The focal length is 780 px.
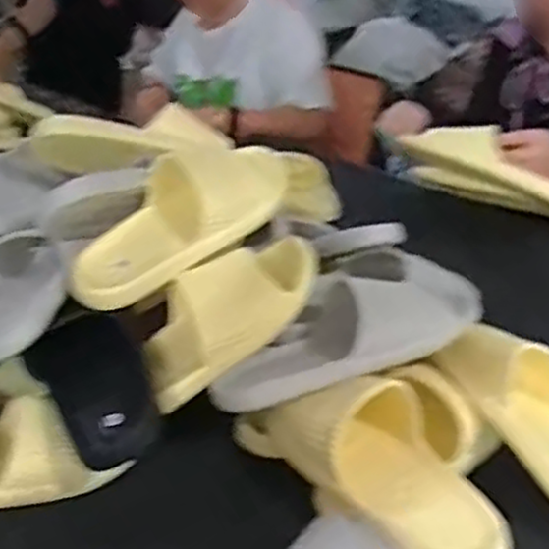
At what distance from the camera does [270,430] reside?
725 mm

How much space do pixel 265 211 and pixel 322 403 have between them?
211 mm

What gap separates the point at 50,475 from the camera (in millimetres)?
687

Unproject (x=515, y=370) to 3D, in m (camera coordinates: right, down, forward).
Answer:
(0.217, 0.087, 0.705)

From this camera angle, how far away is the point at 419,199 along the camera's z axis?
127.8 cm

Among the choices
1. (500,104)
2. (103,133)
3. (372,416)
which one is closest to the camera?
(372,416)

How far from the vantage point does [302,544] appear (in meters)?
0.578

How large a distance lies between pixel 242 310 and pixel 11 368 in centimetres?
24.0

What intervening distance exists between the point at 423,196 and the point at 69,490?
79.2 cm

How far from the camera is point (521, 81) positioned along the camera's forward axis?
1.311 metres

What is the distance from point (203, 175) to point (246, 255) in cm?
10.9

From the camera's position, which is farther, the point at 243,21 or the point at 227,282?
the point at 243,21

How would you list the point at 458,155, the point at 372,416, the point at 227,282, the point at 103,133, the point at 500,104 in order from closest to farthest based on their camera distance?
the point at 372,416 < the point at 227,282 < the point at 103,133 < the point at 458,155 < the point at 500,104

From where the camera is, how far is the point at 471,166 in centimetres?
109.4

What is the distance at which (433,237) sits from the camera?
123.2 centimetres

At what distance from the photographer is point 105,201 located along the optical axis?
76.8 centimetres

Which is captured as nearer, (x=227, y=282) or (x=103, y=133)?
(x=227, y=282)

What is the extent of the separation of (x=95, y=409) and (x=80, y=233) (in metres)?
0.197

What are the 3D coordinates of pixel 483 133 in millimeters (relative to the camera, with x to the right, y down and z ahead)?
(282, -190, 1065)

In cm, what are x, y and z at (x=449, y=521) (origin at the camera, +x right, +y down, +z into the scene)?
(13.3, 18.8, 58.8)

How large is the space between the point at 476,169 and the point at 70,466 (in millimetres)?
692

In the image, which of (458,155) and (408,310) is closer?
(408,310)

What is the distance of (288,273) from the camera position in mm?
715
